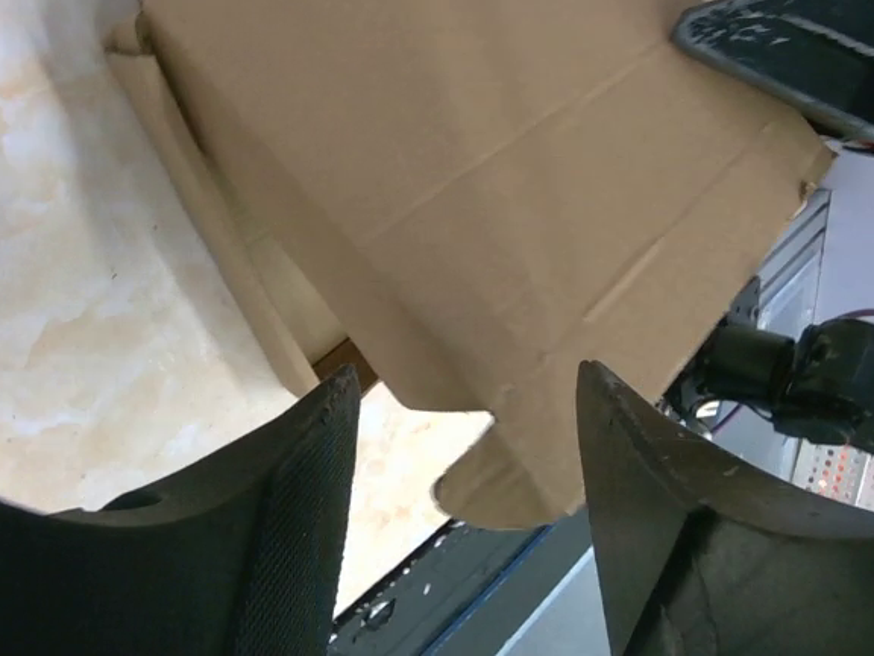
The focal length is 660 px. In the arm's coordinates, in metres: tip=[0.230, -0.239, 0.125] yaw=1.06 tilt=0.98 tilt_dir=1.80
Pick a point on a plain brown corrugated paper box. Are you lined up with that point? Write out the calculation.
Plain brown corrugated paper box: pixel (414, 87)
Going straight down, the gripper lands at: (404, 352)
Error right in the picture ≈ 0.028 m
Error up in the picture ≈ 0.065 m
Picture right, in the arm's axes = (cos(yaw), sin(yaw)) = (cos(1.06), sin(1.06)) = (0.489, 0.872)
Picture up, in the arm's axes = (-sin(yaw), cos(yaw)) = (-0.872, 0.489)
Move = error right × picture right + error up × picture up = 0.028 × (0.489, 0.872) + 0.065 × (-0.872, 0.489) = (-0.043, 0.056) m
Goal = tip + move = (0.230, -0.239) + (-0.043, 0.056) = (0.187, -0.183) m
Distance to move = √((-0.043)² + 0.056²) = 0.071 m
Lined up (within 0.02 m)? 0.071 ≥ 0.02, so no
